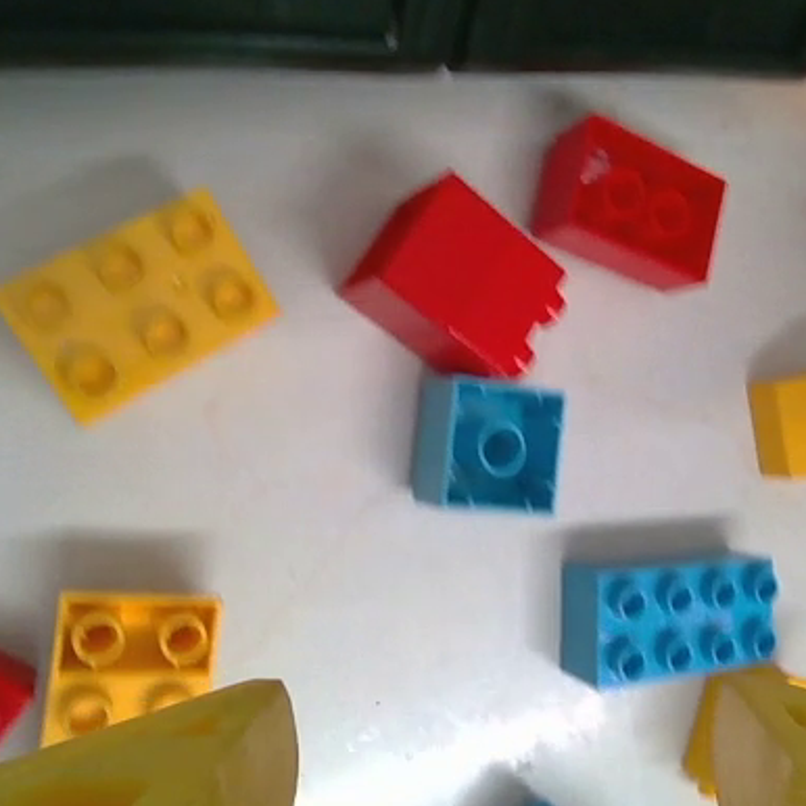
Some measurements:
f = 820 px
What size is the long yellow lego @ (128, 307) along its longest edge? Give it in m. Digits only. 0.047
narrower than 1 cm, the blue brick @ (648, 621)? No
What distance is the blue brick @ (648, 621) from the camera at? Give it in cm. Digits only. 22.6
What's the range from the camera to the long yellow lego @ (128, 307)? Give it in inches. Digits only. 6.6
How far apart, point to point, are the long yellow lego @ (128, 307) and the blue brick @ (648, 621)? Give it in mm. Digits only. 153
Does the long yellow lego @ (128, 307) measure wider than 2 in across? No
